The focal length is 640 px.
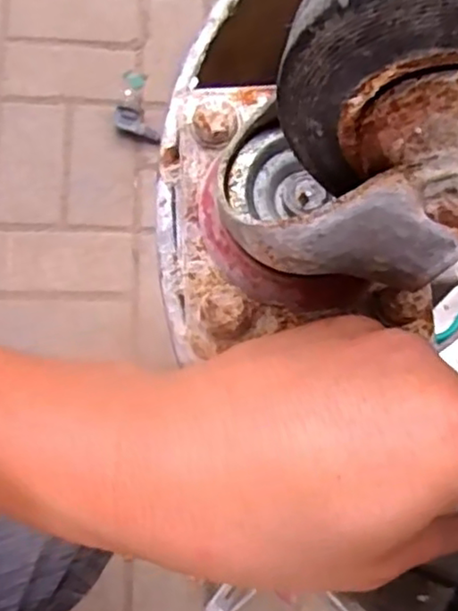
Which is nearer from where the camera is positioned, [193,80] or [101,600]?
[193,80]

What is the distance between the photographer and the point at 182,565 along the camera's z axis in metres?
0.159

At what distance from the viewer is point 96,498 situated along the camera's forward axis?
15.5 centimetres

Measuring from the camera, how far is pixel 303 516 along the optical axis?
145 millimetres

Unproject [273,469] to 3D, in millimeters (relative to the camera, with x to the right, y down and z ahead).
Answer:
(10, 38, 147)

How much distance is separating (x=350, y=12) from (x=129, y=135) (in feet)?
2.756

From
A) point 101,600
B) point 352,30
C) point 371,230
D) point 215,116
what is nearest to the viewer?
point 352,30

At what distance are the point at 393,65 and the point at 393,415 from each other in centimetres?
7.5

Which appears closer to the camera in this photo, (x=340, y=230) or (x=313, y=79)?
(x=313, y=79)

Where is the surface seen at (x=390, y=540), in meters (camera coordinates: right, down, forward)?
(0.039, 0.057, 0.149)

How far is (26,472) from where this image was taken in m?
0.159

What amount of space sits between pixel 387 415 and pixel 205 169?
4.98 inches

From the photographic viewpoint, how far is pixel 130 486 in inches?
6.07

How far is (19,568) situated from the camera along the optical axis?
0.467 metres

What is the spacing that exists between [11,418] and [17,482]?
0.017m

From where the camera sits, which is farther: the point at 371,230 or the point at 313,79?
the point at 371,230

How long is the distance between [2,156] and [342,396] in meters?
0.871

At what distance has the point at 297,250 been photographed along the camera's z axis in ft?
0.622

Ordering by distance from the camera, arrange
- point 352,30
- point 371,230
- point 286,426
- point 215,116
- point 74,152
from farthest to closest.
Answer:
point 74,152 > point 215,116 > point 371,230 > point 286,426 > point 352,30

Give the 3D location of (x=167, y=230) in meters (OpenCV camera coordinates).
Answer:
(-0.022, -0.027, 0.233)

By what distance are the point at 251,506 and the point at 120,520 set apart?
34 millimetres

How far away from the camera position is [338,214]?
0.550 feet

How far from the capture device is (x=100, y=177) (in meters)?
0.910
